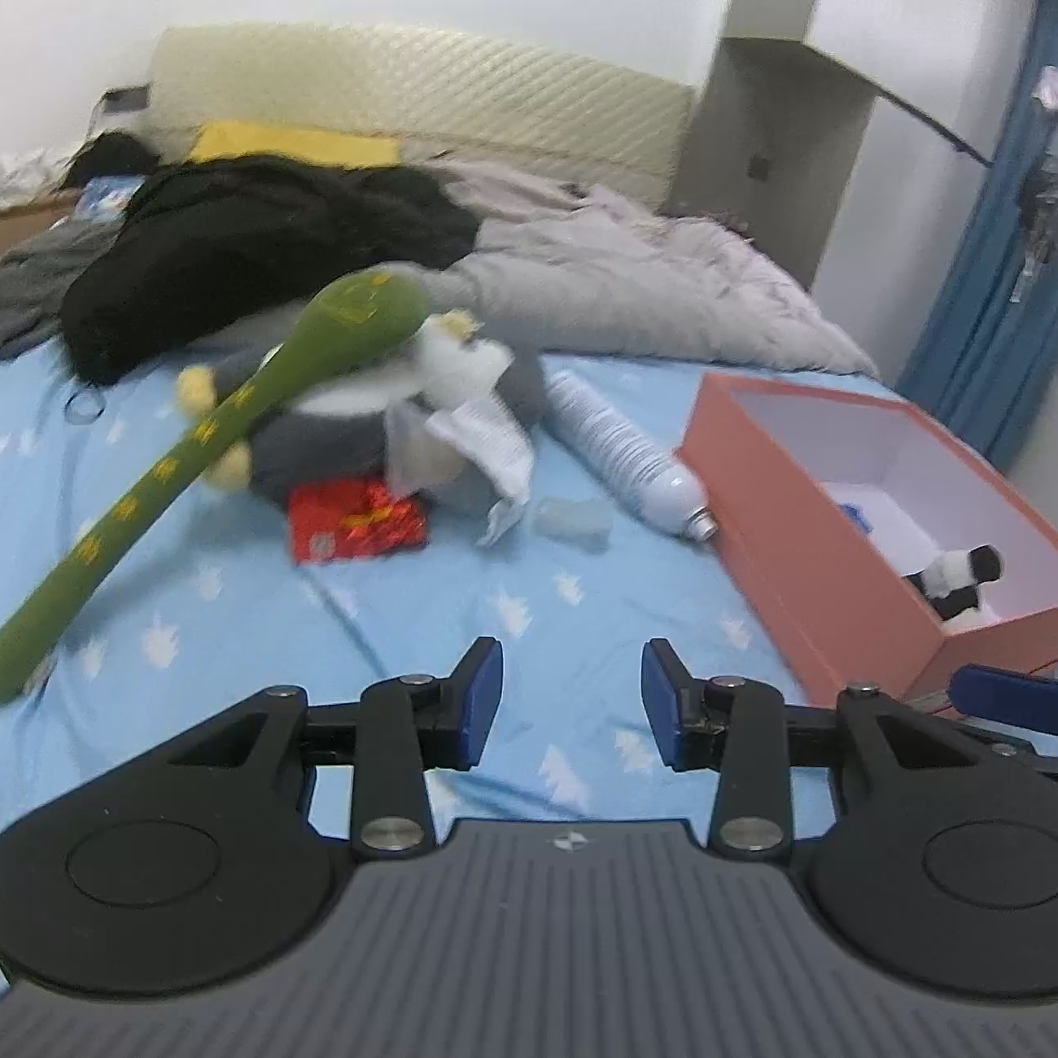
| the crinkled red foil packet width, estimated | 0.057 m |
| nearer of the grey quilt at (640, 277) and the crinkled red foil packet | The crinkled red foil packet |
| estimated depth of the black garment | 0.526 m |
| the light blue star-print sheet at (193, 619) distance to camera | 0.327 m |
